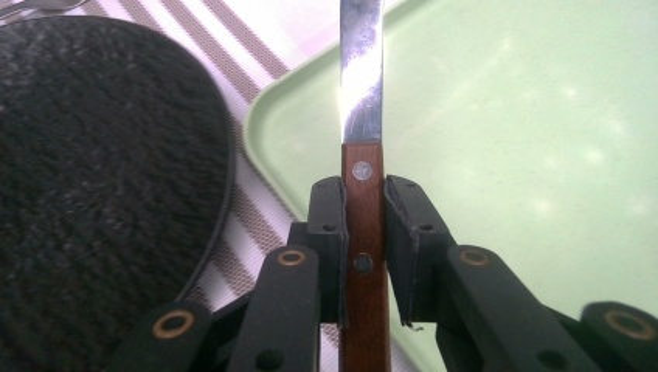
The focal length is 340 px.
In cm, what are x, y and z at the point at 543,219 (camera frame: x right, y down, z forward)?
(11.2, 1.7, 17.5)

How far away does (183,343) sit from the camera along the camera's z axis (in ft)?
0.168

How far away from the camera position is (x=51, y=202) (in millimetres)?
174

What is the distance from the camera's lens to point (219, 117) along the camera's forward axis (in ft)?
0.574

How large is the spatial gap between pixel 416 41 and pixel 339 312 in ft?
0.633

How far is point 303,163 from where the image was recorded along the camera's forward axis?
0.186 m

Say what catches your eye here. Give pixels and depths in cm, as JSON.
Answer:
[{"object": "green tray", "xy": [528, 155], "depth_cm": 18.8}, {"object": "blade", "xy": [360, 70], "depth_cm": 9.7}, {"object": "brown handle", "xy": [362, 256], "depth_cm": 9.0}]

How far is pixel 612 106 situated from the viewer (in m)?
0.199

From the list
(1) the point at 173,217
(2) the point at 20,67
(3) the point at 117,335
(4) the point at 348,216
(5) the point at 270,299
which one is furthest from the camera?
(2) the point at 20,67

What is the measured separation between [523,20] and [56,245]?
11.96 inches

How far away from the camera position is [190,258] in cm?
15.3

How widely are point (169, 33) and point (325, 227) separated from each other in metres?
0.212

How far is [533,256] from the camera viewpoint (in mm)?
169

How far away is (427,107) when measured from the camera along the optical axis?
19.9 cm

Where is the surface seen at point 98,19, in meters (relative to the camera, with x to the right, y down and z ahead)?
(-0.138, -0.100, 0.199)

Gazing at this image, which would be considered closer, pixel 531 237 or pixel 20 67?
pixel 531 237

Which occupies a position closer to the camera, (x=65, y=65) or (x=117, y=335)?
(x=117, y=335)
